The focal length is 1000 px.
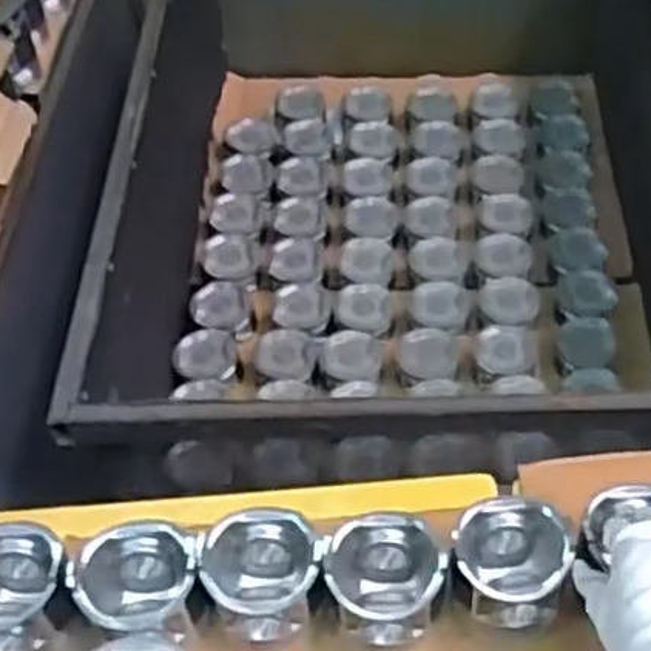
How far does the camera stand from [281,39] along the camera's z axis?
1.860 meters

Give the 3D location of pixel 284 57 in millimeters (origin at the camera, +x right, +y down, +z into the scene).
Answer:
(-72, -488, 1880)

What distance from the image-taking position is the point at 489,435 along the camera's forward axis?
1.316 metres

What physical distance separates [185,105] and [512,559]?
1303mm

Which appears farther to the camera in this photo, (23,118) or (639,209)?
(639,209)

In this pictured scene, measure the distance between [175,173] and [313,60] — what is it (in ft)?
1.089

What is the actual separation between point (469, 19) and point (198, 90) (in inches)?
19.89

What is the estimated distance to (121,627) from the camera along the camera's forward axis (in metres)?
0.669

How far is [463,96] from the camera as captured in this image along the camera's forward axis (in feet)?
5.897

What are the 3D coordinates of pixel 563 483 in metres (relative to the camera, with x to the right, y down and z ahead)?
(0.194, 0.128, 0.795)

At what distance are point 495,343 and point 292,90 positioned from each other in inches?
24.60

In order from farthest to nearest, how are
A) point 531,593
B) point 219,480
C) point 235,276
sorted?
point 235,276 → point 219,480 → point 531,593

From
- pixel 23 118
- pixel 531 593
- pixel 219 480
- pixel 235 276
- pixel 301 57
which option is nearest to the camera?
pixel 531 593

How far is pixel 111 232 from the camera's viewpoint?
3.822ft

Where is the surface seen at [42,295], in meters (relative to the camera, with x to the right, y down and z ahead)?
(-0.361, -0.037, 1.331)

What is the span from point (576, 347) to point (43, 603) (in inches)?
37.54

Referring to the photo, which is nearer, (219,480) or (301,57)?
(219,480)

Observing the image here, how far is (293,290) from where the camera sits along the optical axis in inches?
60.84

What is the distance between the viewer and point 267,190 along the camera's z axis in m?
1.678

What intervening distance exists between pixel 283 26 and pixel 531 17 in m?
0.446

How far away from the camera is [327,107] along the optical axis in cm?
178.5

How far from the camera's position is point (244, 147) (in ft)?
5.659
